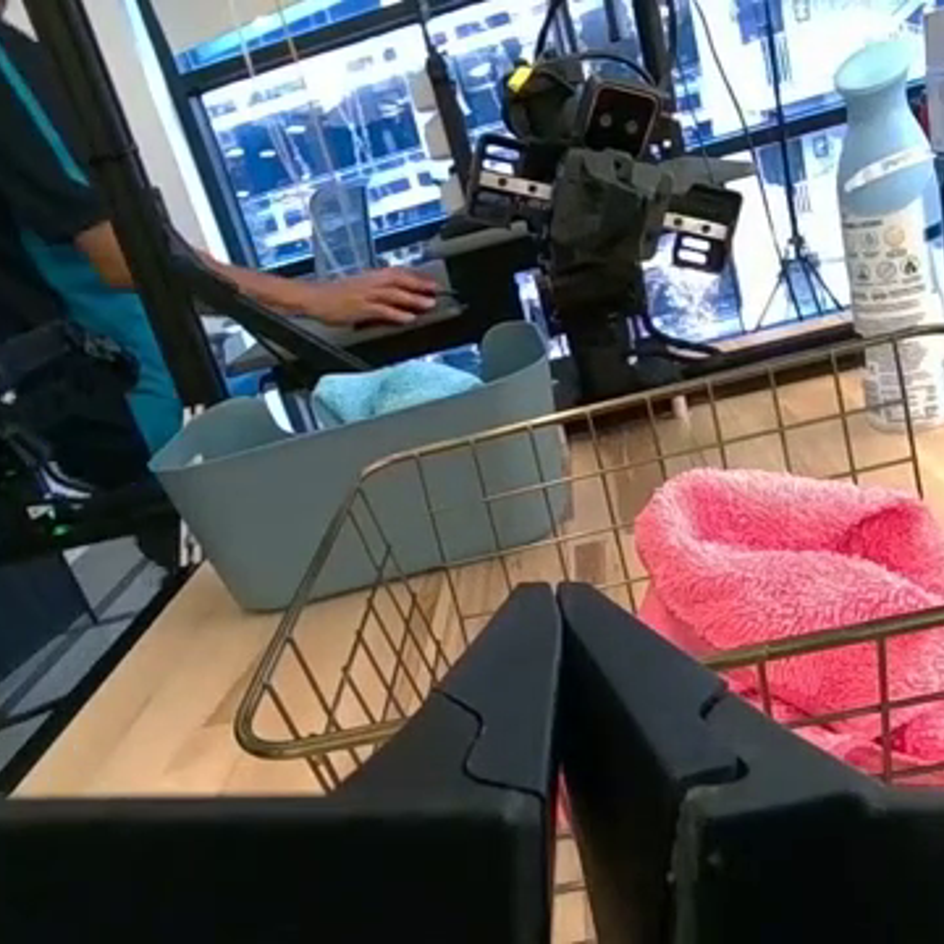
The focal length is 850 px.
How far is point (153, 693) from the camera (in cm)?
52.2
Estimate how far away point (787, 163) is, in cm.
352.2
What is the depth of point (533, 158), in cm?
59.6
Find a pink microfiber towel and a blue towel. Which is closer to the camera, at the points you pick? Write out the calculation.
Pink microfiber towel: pixel (790, 528), depth ~ 30.5 cm
Blue towel: pixel (371, 394), depth ~ 55.4 cm
Depths: 30.5 < 55.4
Closer: pink microfiber towel
